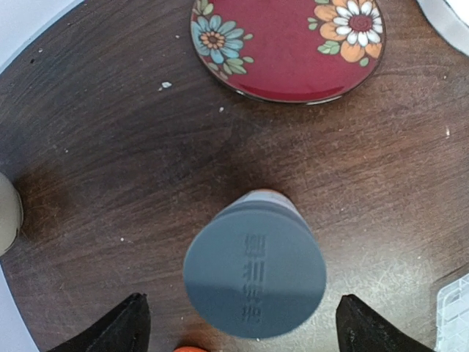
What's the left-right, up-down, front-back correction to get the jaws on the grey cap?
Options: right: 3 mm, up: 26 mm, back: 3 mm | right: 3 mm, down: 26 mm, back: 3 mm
right: 3 mm, up: 26 mm, back: 3 mm
